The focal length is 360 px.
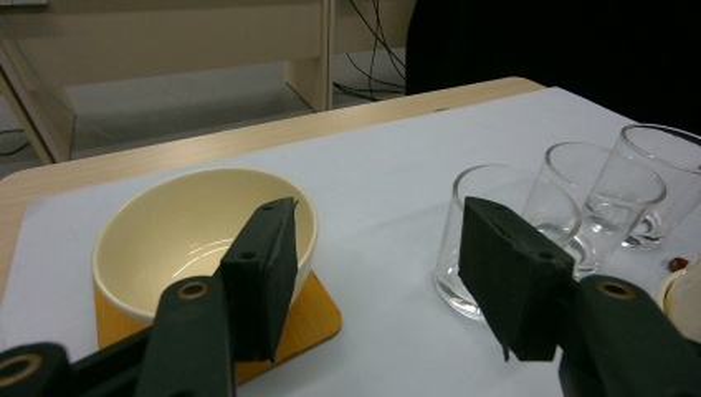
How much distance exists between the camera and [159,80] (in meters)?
2.215

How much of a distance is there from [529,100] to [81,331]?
604 mm

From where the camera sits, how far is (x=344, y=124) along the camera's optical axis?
498 mm

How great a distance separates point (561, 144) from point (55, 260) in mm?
390

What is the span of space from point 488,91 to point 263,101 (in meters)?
1.667

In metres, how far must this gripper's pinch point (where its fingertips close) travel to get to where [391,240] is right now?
0.191

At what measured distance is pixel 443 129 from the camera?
460mm

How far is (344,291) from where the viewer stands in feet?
0.849

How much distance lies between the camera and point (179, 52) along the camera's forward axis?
1408 millimetres

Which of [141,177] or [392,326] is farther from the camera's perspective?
[141,177]

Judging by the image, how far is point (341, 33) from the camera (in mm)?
1685

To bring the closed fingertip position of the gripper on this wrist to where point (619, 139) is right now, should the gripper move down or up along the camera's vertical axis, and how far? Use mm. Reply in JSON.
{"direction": "up", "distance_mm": 56}

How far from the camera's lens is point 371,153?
40.7 centimetres

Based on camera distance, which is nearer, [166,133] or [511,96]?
[511,96]

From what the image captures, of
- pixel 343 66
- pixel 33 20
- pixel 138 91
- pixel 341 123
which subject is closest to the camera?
pixel 341 123

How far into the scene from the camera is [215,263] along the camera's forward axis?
25.3 centimetres

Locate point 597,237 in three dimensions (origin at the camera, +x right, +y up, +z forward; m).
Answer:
(0.167, -0.026, 0.239)

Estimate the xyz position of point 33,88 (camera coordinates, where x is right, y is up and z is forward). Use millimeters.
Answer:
(-1125, 395, 1268)

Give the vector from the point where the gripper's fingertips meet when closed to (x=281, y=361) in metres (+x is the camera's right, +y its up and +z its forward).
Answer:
(-0.050, -0.090, 0.101)

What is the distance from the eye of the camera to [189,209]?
0.809ft

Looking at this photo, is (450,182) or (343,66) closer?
(450,182)

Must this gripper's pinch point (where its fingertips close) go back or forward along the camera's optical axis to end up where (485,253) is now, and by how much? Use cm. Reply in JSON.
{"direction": "back", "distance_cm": 3.6}

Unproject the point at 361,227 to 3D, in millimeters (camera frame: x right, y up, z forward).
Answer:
(10, -24, 312)

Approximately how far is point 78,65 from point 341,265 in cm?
149.3

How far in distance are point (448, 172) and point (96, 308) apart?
328 millimetres

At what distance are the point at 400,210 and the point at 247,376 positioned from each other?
18.8 cm

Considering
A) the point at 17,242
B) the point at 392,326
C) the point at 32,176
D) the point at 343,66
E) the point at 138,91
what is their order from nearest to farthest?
1. the point at 392,326
2. the point at 17,242
3. the point at 32,176
4. the point at 138,91
5. the point at 343,66
